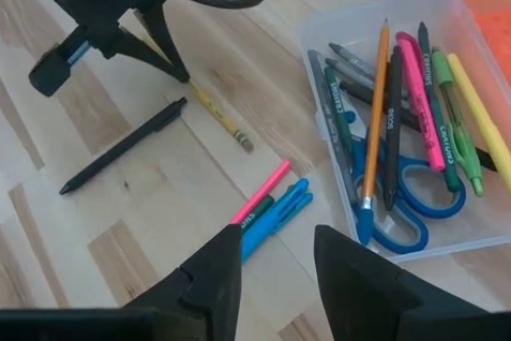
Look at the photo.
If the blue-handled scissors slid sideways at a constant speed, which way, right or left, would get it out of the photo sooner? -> Right
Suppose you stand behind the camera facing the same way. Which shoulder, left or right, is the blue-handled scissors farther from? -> Left
